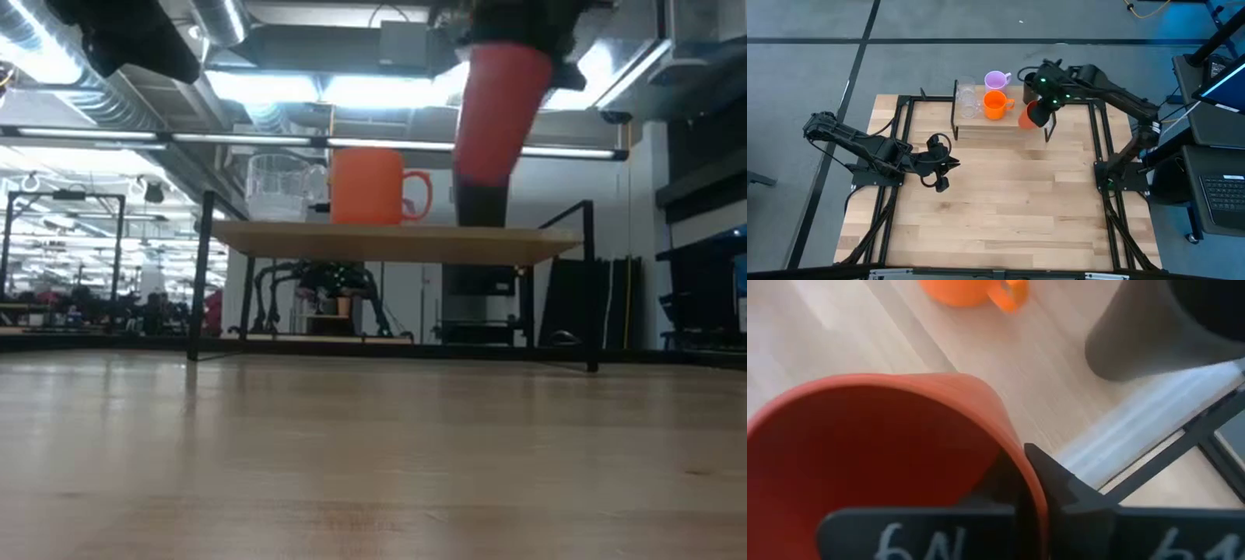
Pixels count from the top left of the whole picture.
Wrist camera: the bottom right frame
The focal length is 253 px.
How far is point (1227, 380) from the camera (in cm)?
22.6
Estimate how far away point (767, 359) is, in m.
0.412
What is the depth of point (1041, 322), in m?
0.235
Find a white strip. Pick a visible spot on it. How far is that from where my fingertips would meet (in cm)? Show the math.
Where the fingertips would meet: at (1020, 463), depth ≈ 10.9 cm
White strip: at (1151, 427), depth ≈ 22.8 cm
Ahead = object depth - fingertip depth = 22.8 - 10.9 = 11.9 cm
Right of the fingertips ≈ 13.2 cm
Down from the fingertips ≈ -1.2 cm
Straight-line distance = √(ahead² + right² + down²) = √(11.9² + 13.2² + (-1.2)²) = 17.8 cm
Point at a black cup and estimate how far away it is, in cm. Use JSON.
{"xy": [1147, 328], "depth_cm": 12.5}
